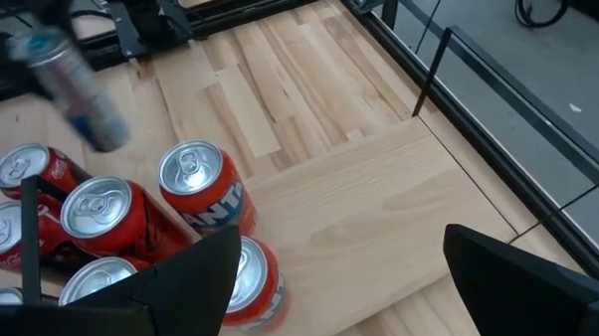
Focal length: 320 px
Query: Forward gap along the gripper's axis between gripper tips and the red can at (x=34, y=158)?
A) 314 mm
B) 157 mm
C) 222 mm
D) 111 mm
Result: C
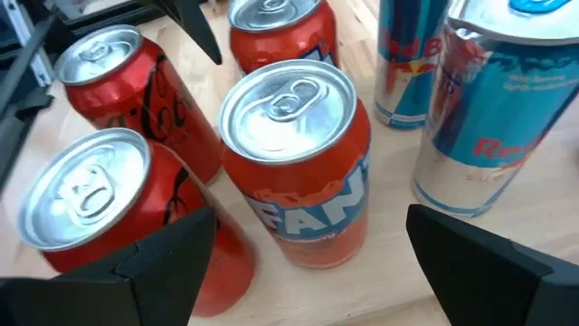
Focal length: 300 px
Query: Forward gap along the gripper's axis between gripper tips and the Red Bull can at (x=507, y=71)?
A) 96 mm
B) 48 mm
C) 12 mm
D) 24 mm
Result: C
